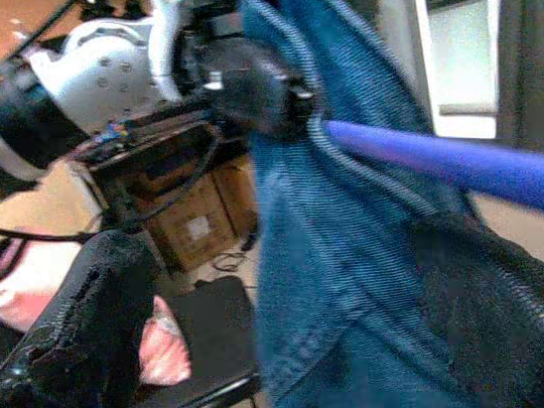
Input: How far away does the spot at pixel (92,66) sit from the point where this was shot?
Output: Somewhere near 0.216 meters.
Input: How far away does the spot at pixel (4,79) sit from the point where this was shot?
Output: Somewhere near 0.221 meters.
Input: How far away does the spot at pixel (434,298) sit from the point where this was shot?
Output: Somewhere near 0.090 meters.
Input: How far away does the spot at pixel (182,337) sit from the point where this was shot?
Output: Somewhere near 0.862 meters.
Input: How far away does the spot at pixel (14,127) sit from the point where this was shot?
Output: Somewhere near 0.222 meters.
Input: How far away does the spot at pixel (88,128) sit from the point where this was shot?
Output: Somewhere near 0.237 meters.
